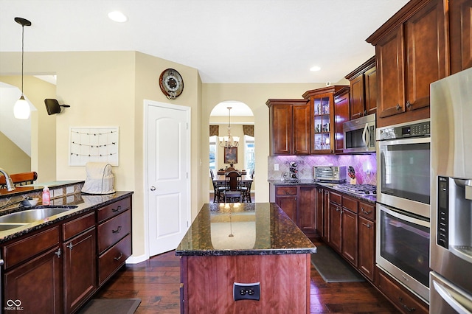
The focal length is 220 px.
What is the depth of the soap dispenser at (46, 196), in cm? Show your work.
Opposite edges: (46, 186), (46, 205)
Actual size ≈ 18.1 cm
Size in the image = 205 - 186 = 19 px
Depth = focal length * actual size / size in the image = 220 * 18.1 / 19 = 209.6 cm
